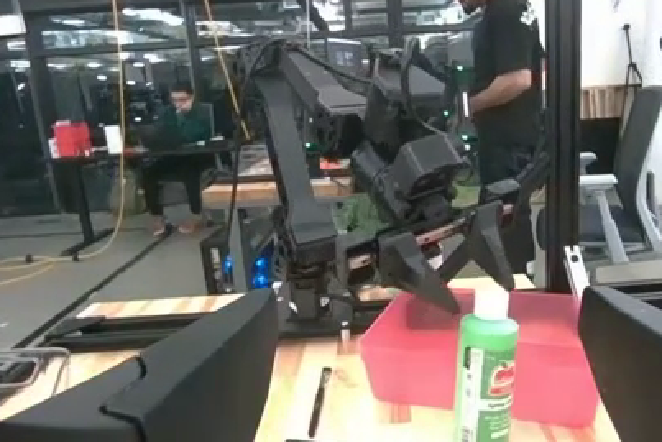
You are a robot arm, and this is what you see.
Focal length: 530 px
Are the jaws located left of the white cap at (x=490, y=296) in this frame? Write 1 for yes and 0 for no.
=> 1
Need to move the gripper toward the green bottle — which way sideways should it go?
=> Right.
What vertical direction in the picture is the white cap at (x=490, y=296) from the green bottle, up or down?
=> Up.
